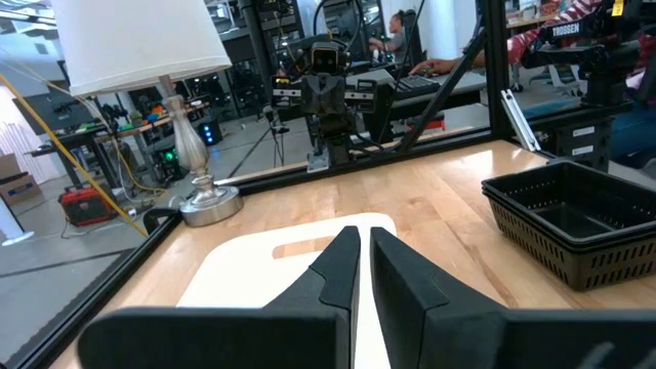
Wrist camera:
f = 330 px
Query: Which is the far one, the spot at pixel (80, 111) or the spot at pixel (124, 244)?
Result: spot at pixel (80, 111)
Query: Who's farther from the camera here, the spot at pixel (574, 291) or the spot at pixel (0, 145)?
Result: spot at pixel (0, 145)
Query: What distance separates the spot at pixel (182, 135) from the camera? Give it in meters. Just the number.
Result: 0.633
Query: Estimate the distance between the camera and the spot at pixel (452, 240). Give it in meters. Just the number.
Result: 0.417
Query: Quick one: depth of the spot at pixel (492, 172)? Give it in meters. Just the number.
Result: 0.573
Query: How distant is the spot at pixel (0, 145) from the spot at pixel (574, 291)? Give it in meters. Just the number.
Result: 5.056
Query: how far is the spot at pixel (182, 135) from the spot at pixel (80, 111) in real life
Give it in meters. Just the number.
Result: 3.857
